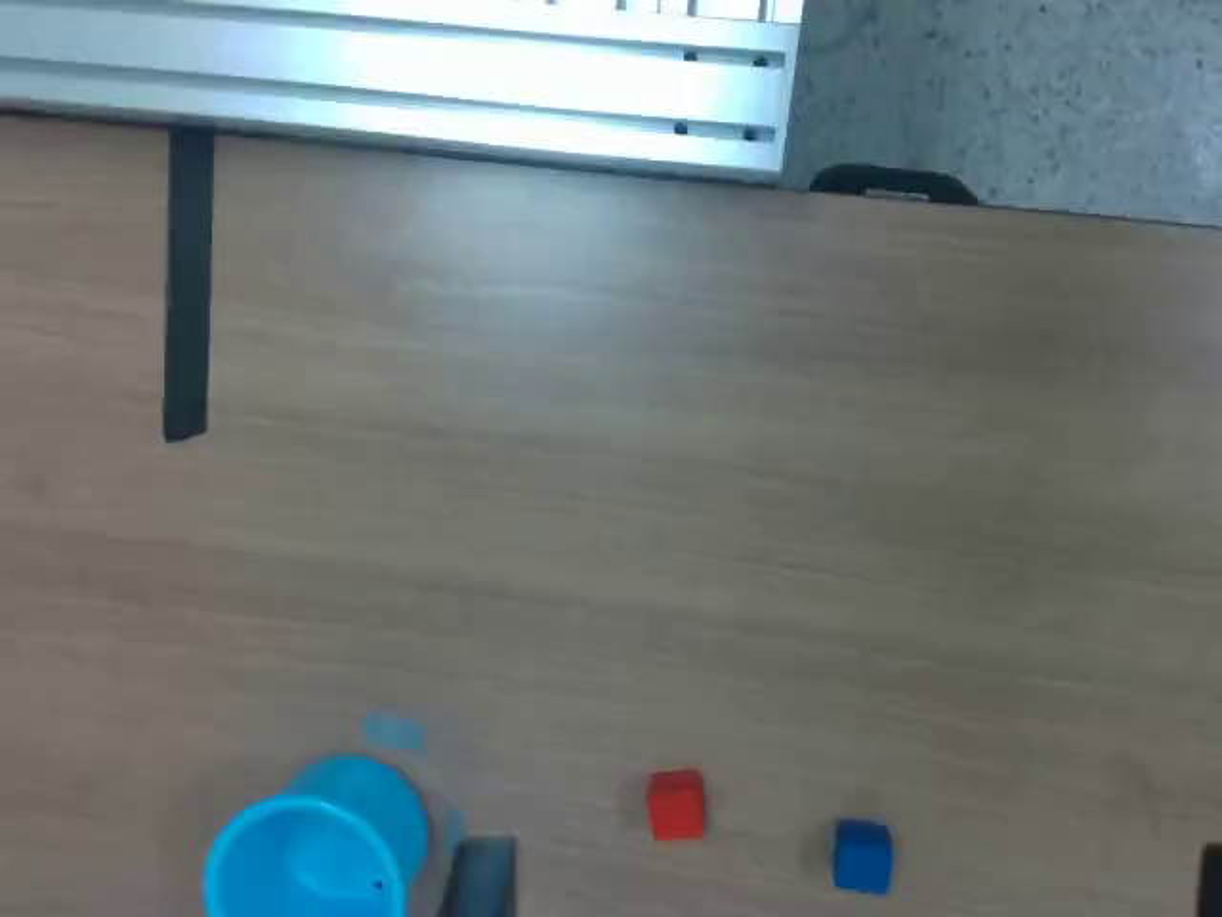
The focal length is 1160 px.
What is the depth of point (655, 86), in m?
0.50
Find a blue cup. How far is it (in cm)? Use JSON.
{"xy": [317, 851], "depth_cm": 63.2}
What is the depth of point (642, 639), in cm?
59.7
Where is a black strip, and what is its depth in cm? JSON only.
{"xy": [188, 287], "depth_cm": 59.4}
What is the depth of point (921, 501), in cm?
56.9
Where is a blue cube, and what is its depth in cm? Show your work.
Position in the image: (862, 854)
Edges: (831, 853), (894, 859)
Size in the image = sqrt((894 - 831)**2 + (859 - 853)**2) = 63 px
Physical size ~ 3.0 cm
Depth = focal length * physical size / size in the image = 1160 * 3.0 / 63 = 55.2 cm
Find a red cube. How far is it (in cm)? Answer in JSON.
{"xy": [673, 805], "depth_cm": 58.4}
